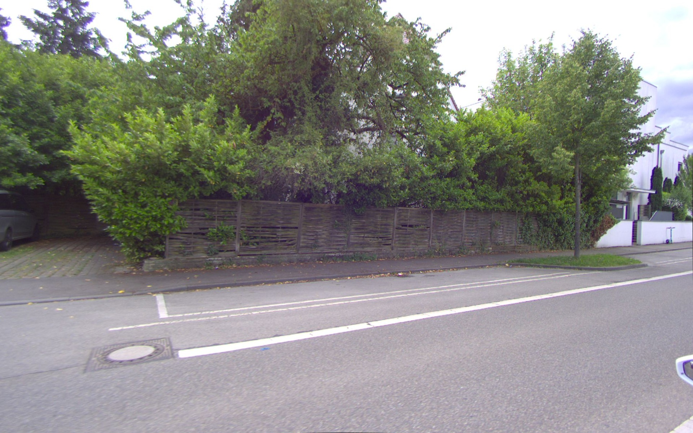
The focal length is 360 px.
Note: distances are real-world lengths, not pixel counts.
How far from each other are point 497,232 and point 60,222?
1917 cm

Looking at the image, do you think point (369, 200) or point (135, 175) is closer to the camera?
point (135, 175)

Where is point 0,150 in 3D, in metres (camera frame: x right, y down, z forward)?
(-11.23, -2.12, 11.46)

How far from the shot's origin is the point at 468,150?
13.6m

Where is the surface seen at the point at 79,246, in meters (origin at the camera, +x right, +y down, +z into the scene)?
(-9.24, 0.92, 12.16)

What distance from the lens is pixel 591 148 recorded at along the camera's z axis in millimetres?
12976

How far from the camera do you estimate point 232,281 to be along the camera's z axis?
802 centimetres

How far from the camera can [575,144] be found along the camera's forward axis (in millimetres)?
12728

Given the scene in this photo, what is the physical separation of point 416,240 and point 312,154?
5.56 metres

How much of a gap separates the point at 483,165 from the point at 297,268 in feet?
33.2

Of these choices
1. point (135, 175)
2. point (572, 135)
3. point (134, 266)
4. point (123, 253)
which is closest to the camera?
point (135, 175)

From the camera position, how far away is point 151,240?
9003mm

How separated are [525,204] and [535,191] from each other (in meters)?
0.84

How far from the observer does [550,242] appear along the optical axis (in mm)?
17657

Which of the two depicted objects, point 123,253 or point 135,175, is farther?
point 123,253

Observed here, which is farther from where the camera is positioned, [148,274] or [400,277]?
[400,277]

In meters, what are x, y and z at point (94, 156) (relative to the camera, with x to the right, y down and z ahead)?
(-5.59, -1.31, 7.79)

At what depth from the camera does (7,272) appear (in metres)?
7.86

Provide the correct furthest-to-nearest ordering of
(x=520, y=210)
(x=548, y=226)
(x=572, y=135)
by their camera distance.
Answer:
1. (x=548, y=226)
2. (x=520, y=210)
3. (x=572, y=135)

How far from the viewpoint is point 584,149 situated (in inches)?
494

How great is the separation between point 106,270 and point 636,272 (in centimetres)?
1472

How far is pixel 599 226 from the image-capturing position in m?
20.4

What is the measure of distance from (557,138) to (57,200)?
2073 cm
